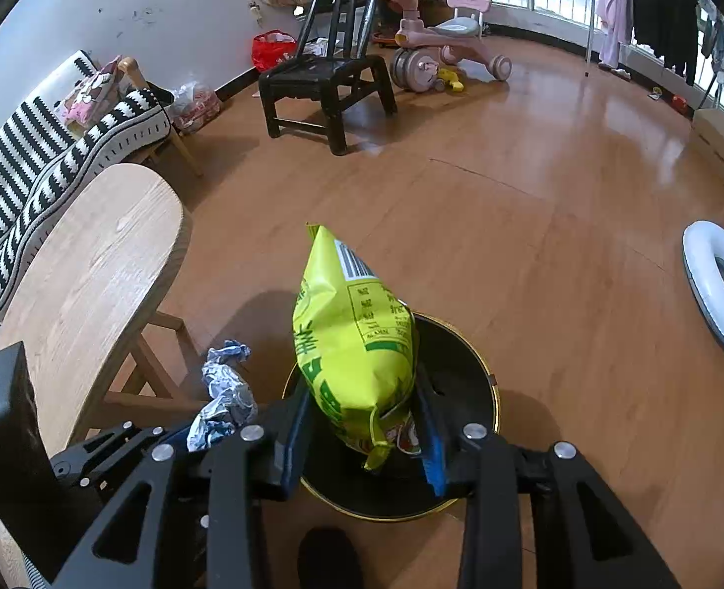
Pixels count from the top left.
**Depth ordering question: the point at (384, 317) in front of the point at (407, 74) relative to the camera? Format: JSON**
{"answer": true}

**distance from camera to the point at (442, 204) (cm)? Format: JSON**
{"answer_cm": 78.4}

**Can you tell me whether the point at (174, 451) or the point at (425, 103) is closer to the camera? Format: JSON**
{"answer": "point at (174, 451)"}

**How far off is the point at (564, 291) from whoever took this picture (cm)? Format: JSON**
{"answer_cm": 60.3}

**Camera-to-point at (142, 122) range (cm)? Format: JSON**
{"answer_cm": 73.0}

**Tell me the distance between the point at (174, 451) and the point at (425, 103). Use cm. Format: JSON**
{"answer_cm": 138.1}

**Can you estimate how far the point at (407, 74) is from the point at (564, 291) (cm)? Format: JSON**
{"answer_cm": 106.7}

